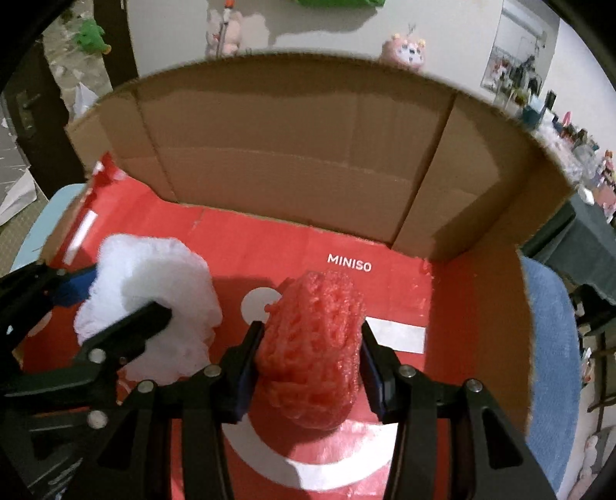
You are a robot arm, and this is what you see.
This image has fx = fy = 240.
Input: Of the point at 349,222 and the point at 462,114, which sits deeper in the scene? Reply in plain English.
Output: I'd go with the point at 349,222.
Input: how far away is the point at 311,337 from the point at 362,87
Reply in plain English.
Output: Approximately 11.9 cm.
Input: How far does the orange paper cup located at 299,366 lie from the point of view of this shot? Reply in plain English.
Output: I can't spot any orange paper cup.
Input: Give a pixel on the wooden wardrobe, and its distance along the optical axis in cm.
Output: No wooden wardrobe in view, so I can't say.
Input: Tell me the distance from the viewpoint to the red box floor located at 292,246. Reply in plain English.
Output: The camera is 18.6 cm from the red box floor located at 292,246.
